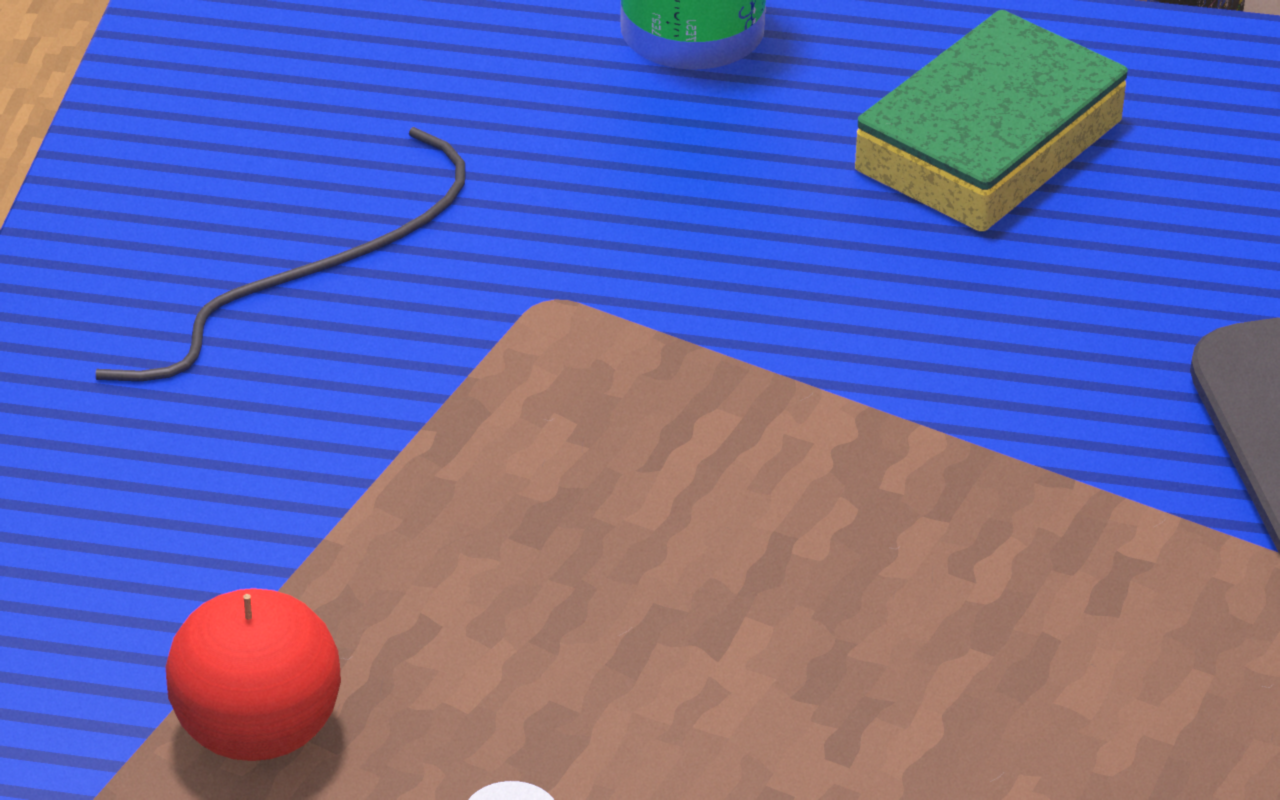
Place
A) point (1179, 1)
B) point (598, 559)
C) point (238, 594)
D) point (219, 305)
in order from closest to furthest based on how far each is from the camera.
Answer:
1. point (238, 594)
2. point (598, 559)
3. point (219, 305)
4. point (1179, 1)

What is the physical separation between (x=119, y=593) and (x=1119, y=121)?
1.657 ft

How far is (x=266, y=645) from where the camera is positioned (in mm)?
1292

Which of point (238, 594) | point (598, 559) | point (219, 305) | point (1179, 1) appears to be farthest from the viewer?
point (1179, 1)

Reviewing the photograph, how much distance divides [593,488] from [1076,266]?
0.247 metres

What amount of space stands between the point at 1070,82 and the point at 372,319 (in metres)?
0.324

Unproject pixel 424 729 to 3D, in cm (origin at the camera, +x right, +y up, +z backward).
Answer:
(-7.8, -12.0, -133.9)

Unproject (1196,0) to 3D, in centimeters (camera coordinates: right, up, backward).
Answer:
(37.1, 26.6, -245.8)

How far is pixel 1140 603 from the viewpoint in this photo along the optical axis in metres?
1.392

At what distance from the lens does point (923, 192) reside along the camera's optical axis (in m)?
1.571

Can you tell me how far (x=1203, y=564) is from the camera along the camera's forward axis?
1.408 meters

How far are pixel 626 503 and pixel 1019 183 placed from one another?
0.253m

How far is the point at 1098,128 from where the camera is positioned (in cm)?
160.6

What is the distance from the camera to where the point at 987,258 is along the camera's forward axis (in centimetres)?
155.1

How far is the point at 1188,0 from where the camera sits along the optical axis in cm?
246.2

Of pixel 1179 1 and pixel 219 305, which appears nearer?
pixel 219 305

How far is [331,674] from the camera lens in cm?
130.7

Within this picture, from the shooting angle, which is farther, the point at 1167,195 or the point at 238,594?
the point at 1167,195

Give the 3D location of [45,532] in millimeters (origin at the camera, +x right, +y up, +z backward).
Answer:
(-229, -51, -1419)

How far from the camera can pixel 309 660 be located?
129.8cm

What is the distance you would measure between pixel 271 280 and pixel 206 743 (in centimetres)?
28.1

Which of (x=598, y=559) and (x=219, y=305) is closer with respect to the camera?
(x=598, y=559)

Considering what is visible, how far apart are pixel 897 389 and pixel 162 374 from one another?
11.66 inches
